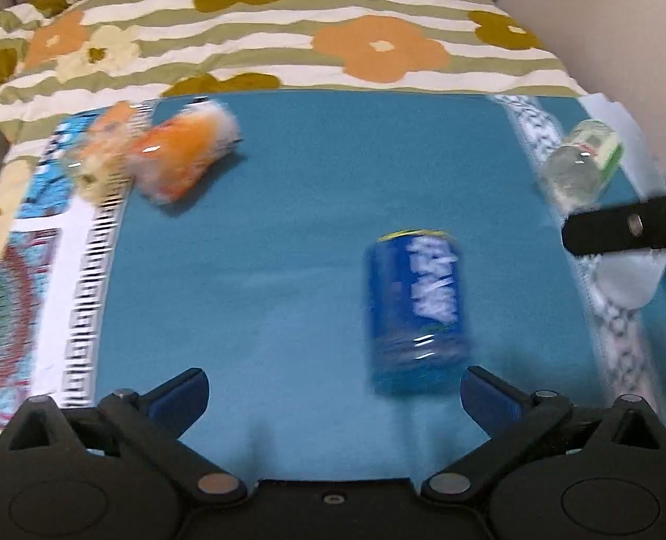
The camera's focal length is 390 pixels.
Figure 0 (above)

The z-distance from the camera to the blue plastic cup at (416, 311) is 21.0 cm.
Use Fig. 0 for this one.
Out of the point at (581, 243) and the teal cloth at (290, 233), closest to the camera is the point at (581, 243).
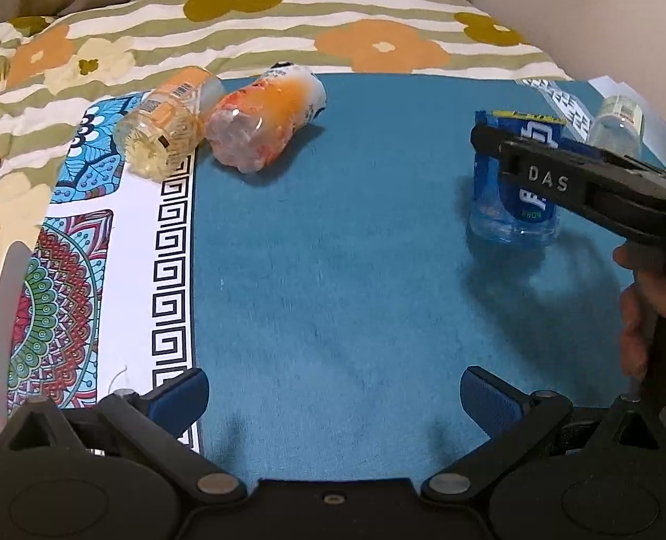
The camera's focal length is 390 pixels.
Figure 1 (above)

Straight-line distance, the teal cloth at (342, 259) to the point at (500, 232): 10.2 cm.
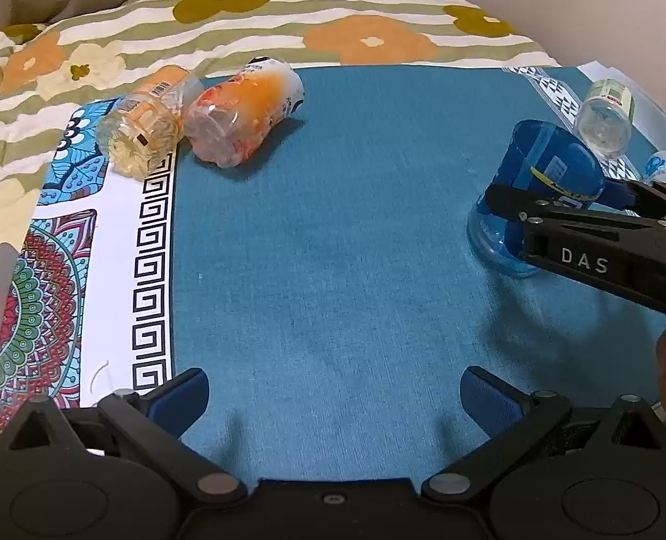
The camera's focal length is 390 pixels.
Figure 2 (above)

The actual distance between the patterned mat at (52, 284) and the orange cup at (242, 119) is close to 17.7 cm.
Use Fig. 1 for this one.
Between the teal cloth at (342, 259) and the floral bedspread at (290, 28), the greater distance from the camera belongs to the floral bedspread.
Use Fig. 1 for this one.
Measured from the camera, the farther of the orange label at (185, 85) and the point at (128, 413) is the orange label at (185, 85).
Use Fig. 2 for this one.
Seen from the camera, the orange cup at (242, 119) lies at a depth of 24.7 cm.
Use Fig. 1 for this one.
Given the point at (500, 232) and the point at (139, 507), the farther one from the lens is the point at (500, 232).
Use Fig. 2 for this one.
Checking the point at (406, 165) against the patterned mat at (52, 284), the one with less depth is the patterned mat at (52, 284).
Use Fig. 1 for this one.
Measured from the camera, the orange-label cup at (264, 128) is 24.9 cm away.
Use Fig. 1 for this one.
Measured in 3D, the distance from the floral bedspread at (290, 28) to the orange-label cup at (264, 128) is 70.4 cm.
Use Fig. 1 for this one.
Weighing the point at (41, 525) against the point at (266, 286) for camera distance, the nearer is the point at (41, 525).
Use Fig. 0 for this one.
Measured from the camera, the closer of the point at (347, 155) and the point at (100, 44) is the point at (347, 155).
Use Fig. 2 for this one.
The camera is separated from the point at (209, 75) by 67.7 cm.
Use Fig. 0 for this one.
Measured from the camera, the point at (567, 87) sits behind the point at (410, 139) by 30.5 cm.
